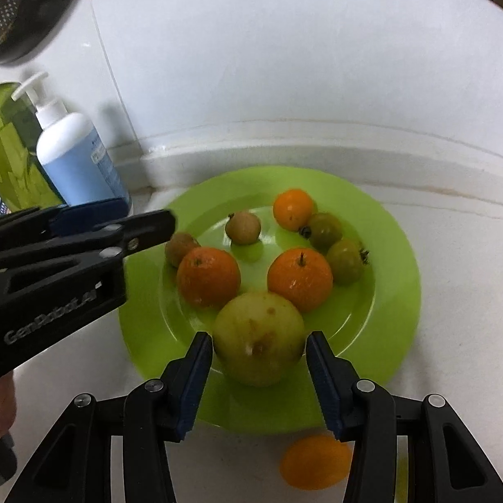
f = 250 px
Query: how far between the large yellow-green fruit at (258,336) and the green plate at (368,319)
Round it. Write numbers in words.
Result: Eight centimetres.
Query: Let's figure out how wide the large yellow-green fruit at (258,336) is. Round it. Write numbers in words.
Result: Five centimetres.
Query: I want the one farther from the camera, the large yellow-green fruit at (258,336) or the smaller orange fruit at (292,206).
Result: The smaller orange fruit.
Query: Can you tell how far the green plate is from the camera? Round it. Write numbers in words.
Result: Fifteen centimetres.
